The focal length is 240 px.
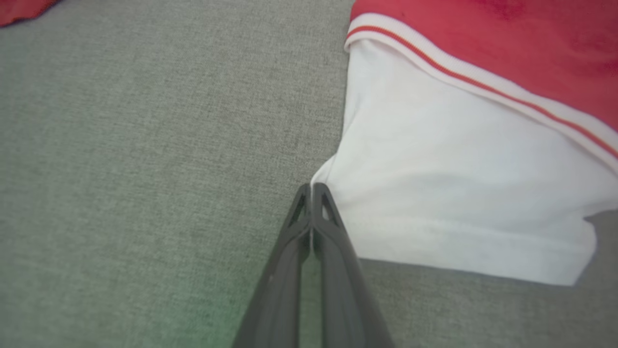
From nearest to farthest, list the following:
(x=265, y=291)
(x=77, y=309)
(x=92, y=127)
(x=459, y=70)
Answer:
(x=265, y=291), (x=77, y=309), (x=92, y=127), (x=459, y=70)

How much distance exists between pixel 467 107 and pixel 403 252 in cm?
8.8

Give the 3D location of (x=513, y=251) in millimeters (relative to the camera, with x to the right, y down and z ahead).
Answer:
(93, 30, 104)

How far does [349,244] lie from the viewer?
74 millimetres

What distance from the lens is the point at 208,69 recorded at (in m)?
0.125

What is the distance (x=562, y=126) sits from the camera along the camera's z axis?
0.402ft

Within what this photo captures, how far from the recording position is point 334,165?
11.0 cm

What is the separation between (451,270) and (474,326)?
0.074 ft

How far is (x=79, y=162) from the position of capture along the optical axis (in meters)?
0.104

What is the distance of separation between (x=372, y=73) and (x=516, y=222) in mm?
103

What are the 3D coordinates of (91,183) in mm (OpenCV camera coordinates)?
(-99, -1, 101)

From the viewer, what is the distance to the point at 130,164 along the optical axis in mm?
105

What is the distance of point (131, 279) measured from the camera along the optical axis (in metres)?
0.092

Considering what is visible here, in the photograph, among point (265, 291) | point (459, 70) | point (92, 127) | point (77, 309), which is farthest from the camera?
point (459, 70)

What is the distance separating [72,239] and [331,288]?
11.1 centimetres

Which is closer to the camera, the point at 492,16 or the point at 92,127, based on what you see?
the point at 92,127

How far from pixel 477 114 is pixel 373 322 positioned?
0.125 metres

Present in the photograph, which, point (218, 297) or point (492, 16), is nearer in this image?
point (218, 297)

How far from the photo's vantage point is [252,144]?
0.362 ft

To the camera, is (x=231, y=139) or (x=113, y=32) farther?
(x=113, y=32)

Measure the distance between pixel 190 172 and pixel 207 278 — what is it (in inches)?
1.84

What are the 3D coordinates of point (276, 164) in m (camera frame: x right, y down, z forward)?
(-0.015, -0.010, 0.108)

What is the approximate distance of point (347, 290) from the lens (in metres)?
0.061
